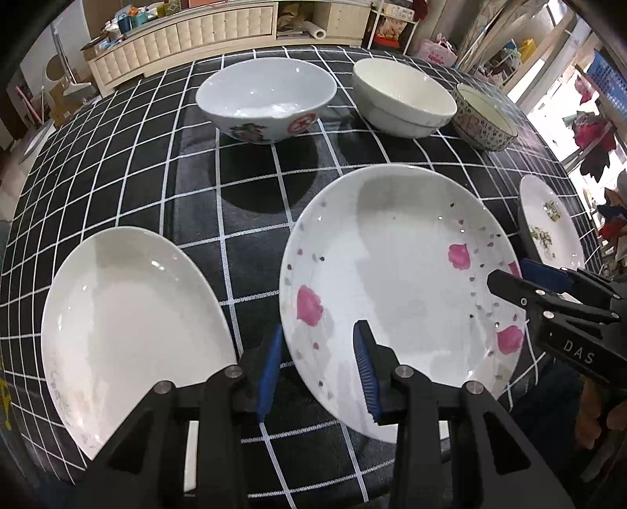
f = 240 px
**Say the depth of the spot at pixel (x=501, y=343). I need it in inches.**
5.3 inches from the camera.

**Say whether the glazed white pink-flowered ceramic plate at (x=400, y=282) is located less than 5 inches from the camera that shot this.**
No

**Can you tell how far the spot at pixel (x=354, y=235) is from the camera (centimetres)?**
Looks like 15.9 centimetres.

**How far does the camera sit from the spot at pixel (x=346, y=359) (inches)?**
Close to 5.2 inches.

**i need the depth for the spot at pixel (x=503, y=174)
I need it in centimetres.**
I'd say 23.7 centimetres.

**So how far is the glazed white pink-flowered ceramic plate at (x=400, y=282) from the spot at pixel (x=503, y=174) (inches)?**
Close to 9.9 inches.

